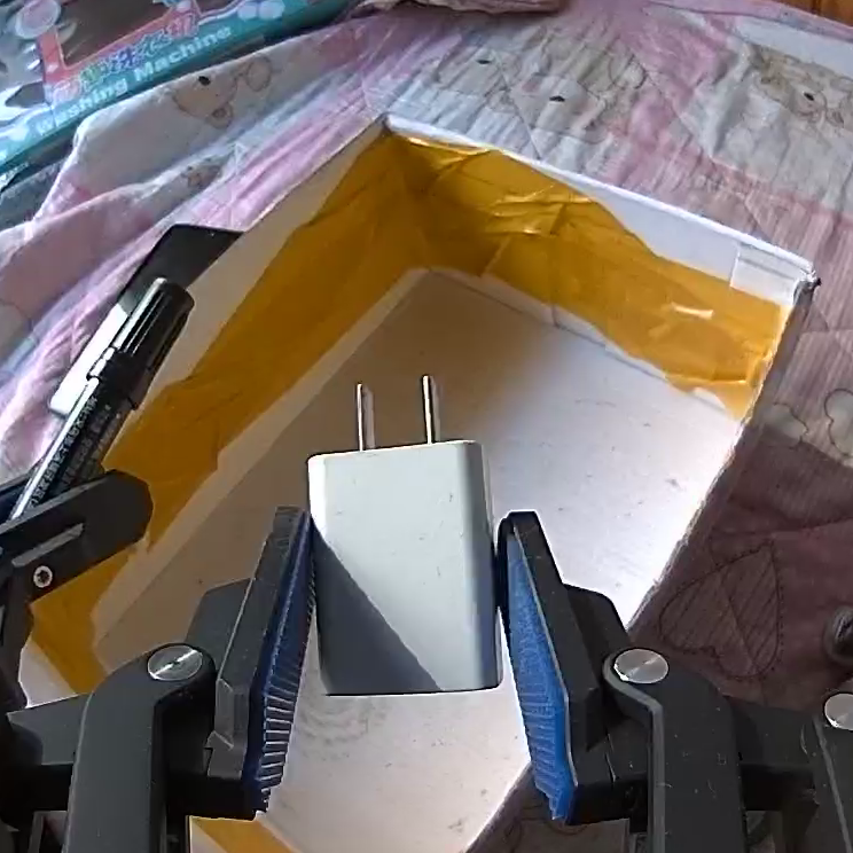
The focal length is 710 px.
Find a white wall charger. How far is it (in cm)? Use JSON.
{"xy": [398, 516], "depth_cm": 11.3}
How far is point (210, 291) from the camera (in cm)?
31.5
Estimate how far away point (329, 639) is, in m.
0.109
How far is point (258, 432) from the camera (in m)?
0.380
